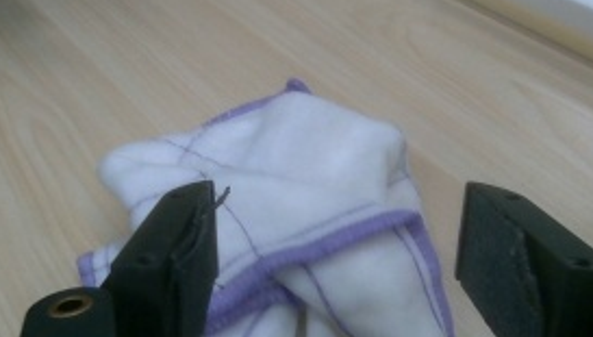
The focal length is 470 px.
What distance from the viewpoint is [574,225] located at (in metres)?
0.188

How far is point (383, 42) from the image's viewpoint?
0.859ft

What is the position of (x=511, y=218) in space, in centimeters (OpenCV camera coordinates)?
(3.8, 0.9, 8.3)

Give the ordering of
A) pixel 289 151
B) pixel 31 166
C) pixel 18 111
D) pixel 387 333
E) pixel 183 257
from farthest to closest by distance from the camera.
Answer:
1. pixel 18 111
2. pixel 31 166
3. pixel 289 151
4. pixel 387 333
5. pixel 183 257

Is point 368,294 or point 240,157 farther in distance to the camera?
point 240,157

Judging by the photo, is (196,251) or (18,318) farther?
(18,318)

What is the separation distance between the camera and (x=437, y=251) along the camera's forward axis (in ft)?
0.602

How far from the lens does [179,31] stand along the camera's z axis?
0.905 feet

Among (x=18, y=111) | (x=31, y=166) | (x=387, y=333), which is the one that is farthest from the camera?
(x=18, y=111)

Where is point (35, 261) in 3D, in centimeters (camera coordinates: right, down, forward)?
(-10.5, 3.8, 18.8)

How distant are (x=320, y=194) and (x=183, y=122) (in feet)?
0.349

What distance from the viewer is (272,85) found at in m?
0.245

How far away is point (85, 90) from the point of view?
0.816 feet

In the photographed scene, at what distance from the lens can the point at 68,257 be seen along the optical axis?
0.189 meters

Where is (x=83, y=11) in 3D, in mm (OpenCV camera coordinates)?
(-131, -96, 291)

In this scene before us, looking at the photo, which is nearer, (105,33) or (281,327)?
(281,327)

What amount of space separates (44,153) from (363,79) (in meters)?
0.161

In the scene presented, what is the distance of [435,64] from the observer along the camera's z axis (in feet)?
0.818

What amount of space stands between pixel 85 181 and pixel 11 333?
7.0 cm

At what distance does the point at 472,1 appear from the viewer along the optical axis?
0.280 meters

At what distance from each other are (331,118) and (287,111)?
0.016 metres

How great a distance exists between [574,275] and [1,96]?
27.2 centimetres

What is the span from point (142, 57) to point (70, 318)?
22.4 cm
